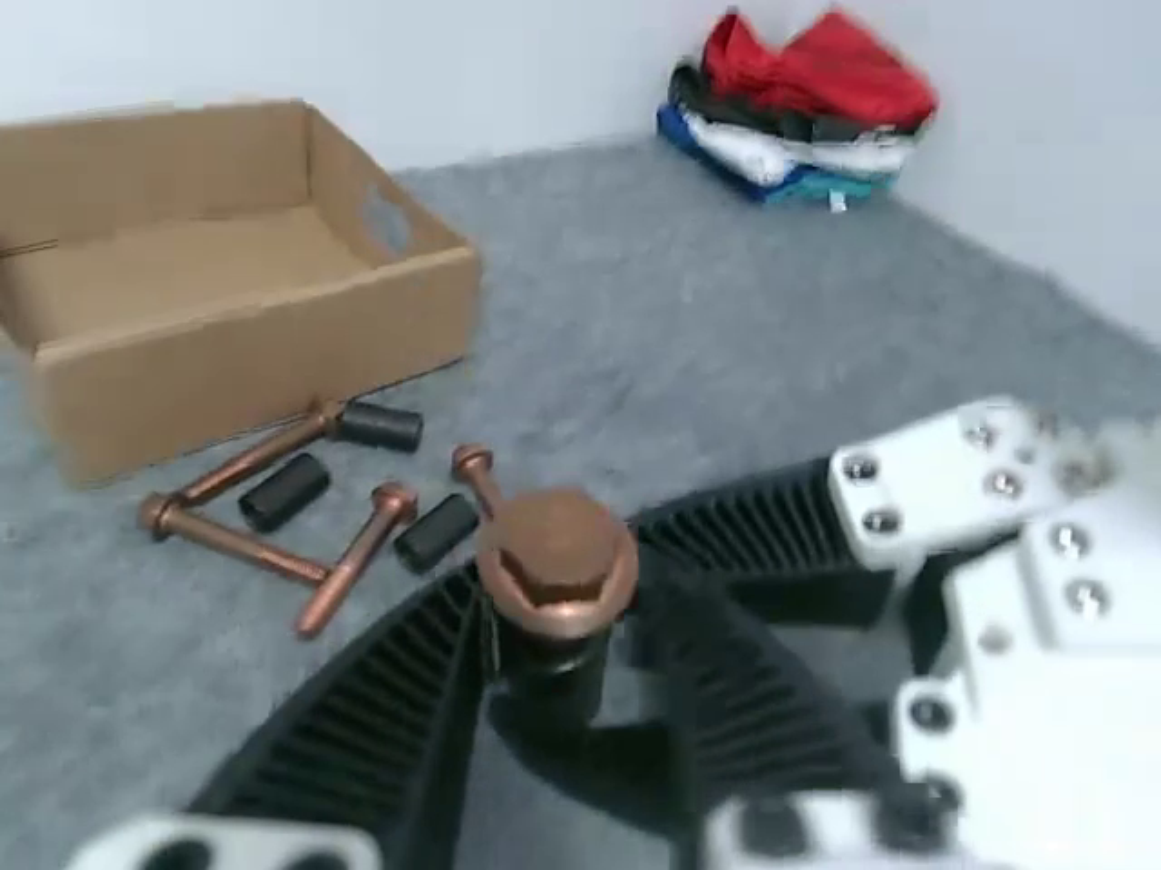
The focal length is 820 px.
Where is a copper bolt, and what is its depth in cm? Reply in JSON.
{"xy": [392, 499], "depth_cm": 33.6}
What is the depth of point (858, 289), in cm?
58.0
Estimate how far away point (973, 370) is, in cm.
52.7
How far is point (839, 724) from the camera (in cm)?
8.4
